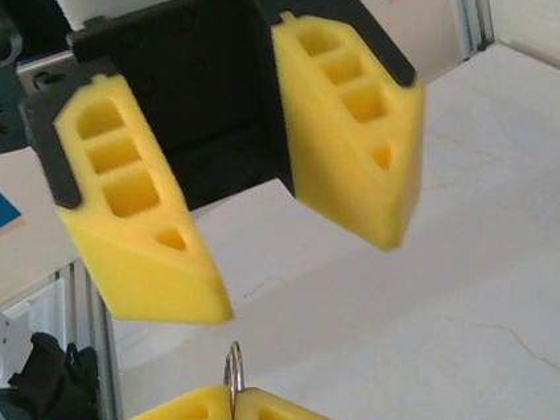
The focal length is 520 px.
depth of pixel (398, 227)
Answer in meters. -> roughly 0.112 meters
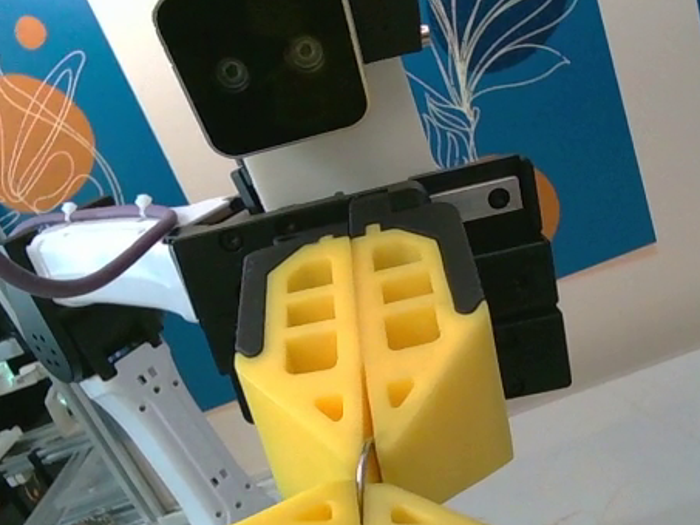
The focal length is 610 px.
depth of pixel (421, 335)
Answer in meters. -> roughly 0.118 meters
